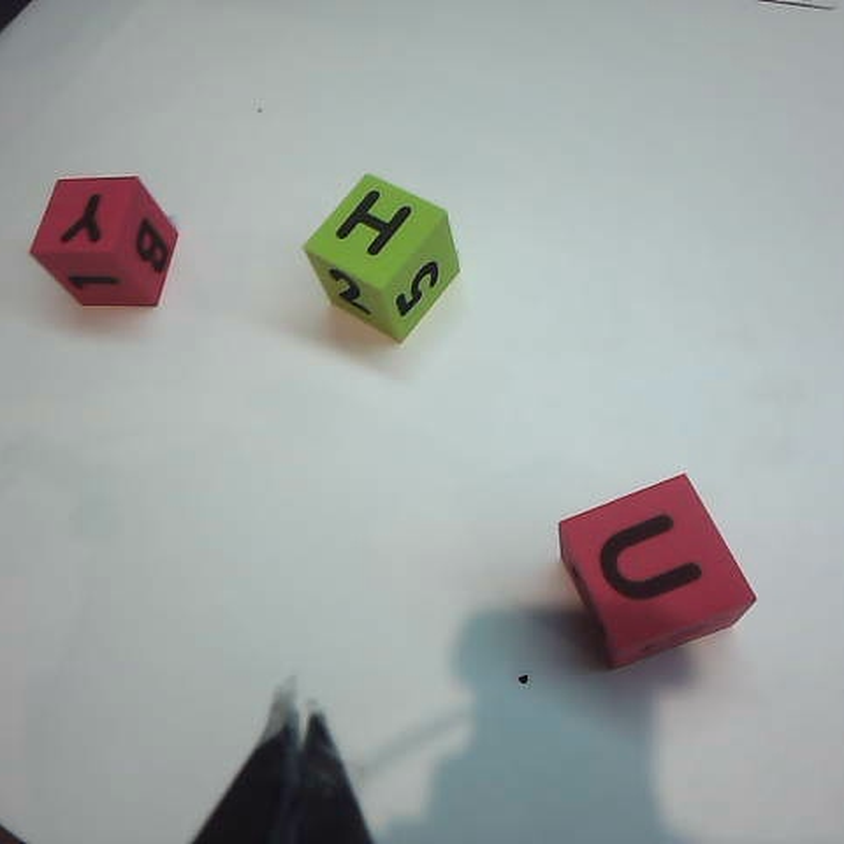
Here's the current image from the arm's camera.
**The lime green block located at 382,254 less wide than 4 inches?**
Yes.

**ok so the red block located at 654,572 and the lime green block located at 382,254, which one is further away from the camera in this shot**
lime green block

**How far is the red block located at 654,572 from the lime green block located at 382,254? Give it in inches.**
7

